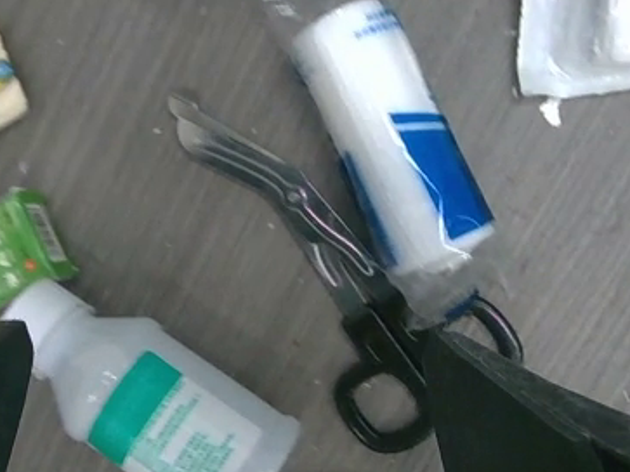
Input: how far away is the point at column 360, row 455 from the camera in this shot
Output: 23.4 cm.
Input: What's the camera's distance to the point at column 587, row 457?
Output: 8.5 cm.
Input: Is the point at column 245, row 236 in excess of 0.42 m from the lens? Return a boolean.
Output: False
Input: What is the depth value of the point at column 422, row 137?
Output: 20.0 cm.
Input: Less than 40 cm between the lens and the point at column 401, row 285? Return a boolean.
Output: True
